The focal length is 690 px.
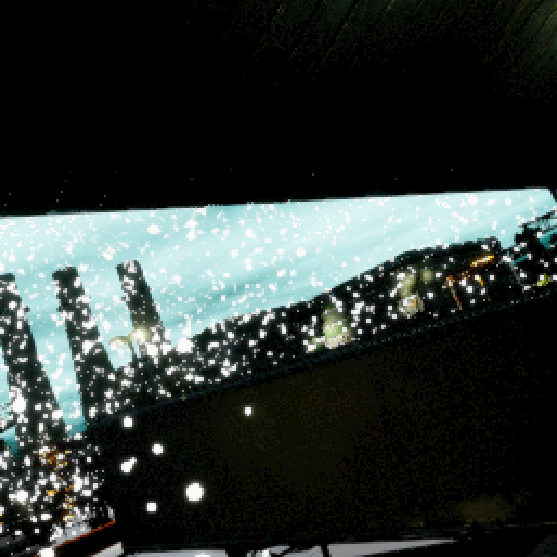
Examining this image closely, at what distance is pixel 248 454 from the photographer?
499 inches

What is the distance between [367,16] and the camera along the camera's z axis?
651 centimetres

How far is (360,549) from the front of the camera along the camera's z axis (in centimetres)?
1541

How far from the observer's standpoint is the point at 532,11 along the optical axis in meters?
8.54

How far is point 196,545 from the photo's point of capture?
543 inches

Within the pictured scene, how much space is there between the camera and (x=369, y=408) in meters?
10.9

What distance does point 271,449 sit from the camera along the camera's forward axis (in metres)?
12.3
